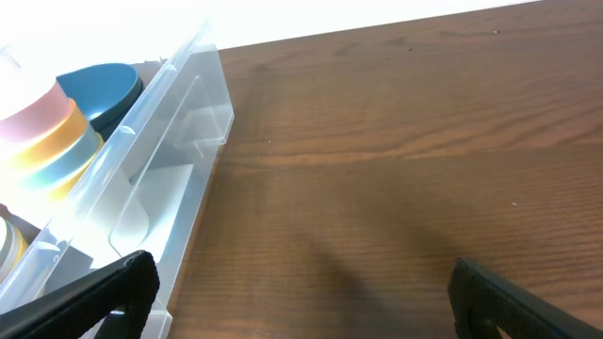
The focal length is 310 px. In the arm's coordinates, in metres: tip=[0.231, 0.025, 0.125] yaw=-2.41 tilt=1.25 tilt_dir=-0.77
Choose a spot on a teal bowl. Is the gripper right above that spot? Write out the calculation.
Teal bowl: at (99, 89)
Where the gripper would land: below the image
Offset right in the image ≈ -0.260 m
Offset up in the image ≈ 0.290 m
Image right, in the arm's axes = (cos(yaw), sin(yaw)) = (cos(-2.41), sin(-2.41)) = (-0.744, -0.668)
Image up, in the arm's axes = (-sin(yaw), cos(yaw)) = (0.668, -0.744)
Move = offset right × image right + offset up × image up = -0.260 × (-0.744, -0.668) + 0.290 × (0.668, -0.744) = (0.387, -0.042) m
New position = tip + move = (0.231, 0.025) + (0.387, -0.042) = (0.618, -0.017) m
Distance to move = √(0.387² + (-0.042)²) = 0.389 m
Lined up (within 0.02 m)? 0.389 ≥ 0.02, so no
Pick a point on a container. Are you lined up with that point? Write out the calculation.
Container: at (179, 122)
Where the gripper would land: below the image
Offset right in the image ≈ -0.113 m
Offset up in the image ≈ 0.172 m
Image right, in the arm's axes = (cos(yaw), sin(yaw)) = (cos(-2.41), sin(-2.41)) = (-0.744, -0.668)
Image up, in the arm's axes = (-sin(yaw), cos(yaw)) = (0.668, -0.744)
Move = offset right × image right + offset up × image up = -0.113 × (-0.744, -0.668) + 0.172 × (0.668, -0.744) = (0.199, -0.052) m
New position = tip + move = (0.231, 0.025) + (0.199, -0.052) = (0.430, -0.027) m
Distance to move = √(0.199² + (-0.052)²) = 0.206 m
Lined up (within 0.02 m)? 0.206 ≥ 0.02, so no
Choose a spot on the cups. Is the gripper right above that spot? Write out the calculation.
Cups: at (39, 132)
Where the gripper would land: below the image
Offset right in the image ≈ -0.163 m
Offset up in the image ≈ 0.106 m
Image right, in the arm's axes = (cos(yaw), sin(yaw)) = (cos(-2.41), sin(-2.41)) = (-0.744, -0.668)
Image up, in the arm's axes = (-sin(yaw), cos(yaw)) = (0.668, -0.744)
Move = offset right × image right + offset up × image up = -0.163 × (-0.744, -0.668) + 0.106 × (0.668, -0.744) = (0.192, 0.030) m
New position = tip + move = (0.231, 0.025) + (0.192, 0.030) = (0.423, 0.055) m
Distance to move = √(0.192² + 0.030²) = 0.194 m
Lined up (within 0.02 m)? 0.194 ≥ 0.02, so no
